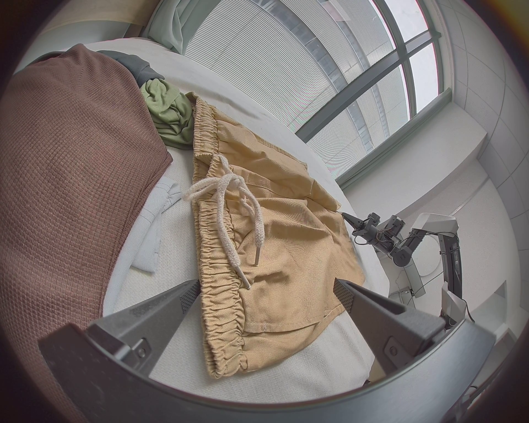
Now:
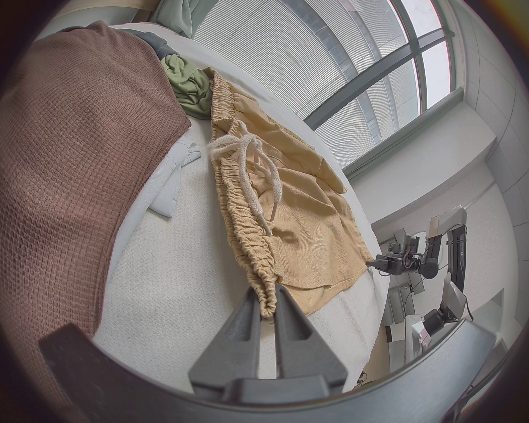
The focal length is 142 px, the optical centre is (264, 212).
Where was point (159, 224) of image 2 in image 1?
[143, 280]
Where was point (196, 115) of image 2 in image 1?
[178, 146]
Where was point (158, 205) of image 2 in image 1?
[139, 262]
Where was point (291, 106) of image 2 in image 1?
[283, 119]
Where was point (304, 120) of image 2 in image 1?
[296, 132]
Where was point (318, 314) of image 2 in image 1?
[311, 346]
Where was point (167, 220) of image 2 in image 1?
[150, 275]
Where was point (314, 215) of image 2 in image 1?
[306, 242]
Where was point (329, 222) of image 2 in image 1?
[322, 245]
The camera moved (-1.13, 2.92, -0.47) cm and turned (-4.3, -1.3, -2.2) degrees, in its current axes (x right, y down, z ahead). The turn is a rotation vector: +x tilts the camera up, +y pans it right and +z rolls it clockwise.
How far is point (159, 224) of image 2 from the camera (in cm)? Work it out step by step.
Same point in image 1: (143, 280)
Lens distortion: too large to triangulate
Depth by eye: about 8.1 cm
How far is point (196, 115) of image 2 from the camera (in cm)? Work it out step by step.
Same point in image 1: (178, 146)
Lens distortion: too large to triangulate
Depth by eye: about 15.2 cm
